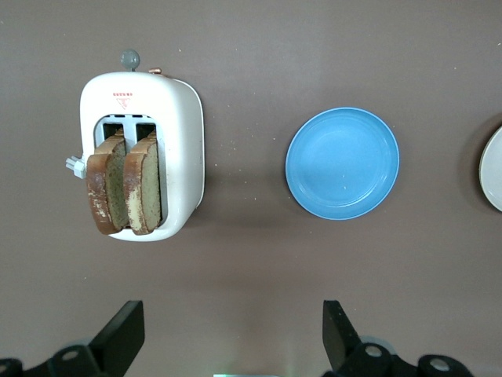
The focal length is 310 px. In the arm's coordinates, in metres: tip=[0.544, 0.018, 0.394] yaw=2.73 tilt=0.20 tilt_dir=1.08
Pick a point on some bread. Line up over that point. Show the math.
Bread: pixel (105, 164)
Going straight down, the gripper lands at: (251, 162)
Error right in the image ≈ -0.154 m
Error up in the image ≈ 0.044 m
Image right, in the arm's axes = (cos(yaw), sin(yaw)) = (cos(2.73), sin(2.73)) = (-0.916, 0.400)
Image up, in the arm's axes = (-sin(yaw), cos(yaw)) = (-0.400, -0.916)
Move = error right * image right + error up * image up = -0.154 * (-0.916, 0.400) + 0.044 * (-0.400, -0.916) = (0.123, -0.102) m
Target = tip + move = (0.544, 0.018) + (0.123, -0.102) = (0.667, -0.084) m
Distance to move = sqrt(0.123^2 + (-0.102)^2) = 0.160 m
Lined up already (within 0.02 m)? 0.160 >= 0.02, so no
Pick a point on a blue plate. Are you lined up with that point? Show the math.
Blue plate: pixel (342, 160)
Going straight down, the gripper lands at: (251, 162)
Error right in the image ≈ 0.164 m
Error up in the image ≈ 0.002 m
Image right, in the arm's axes = (cos(yaw), sin(yaw)) = (cos(2.73), sin(2.73)) = (-0.916, 0.400)
Image up, in the arm's axes = (-sin(yaw), cos(yaw)) = (-0.400, -0.916)
Move = error right * image right + error up * image up = 0.164 * (-0.916, 0.400) + 0.002 * (-0.400, -0.916) = (-0.151, 0.064) m
Target = tip + move = (0.544, 0.018) + (-0.151, 0.064) = (0.393, 0.082) m
Distance to move = sqrt((-0.151)^2 + 0.064^2) = 0.164 m
Lined up (within 0.02 m)? 0.164 >= 0.02, so no
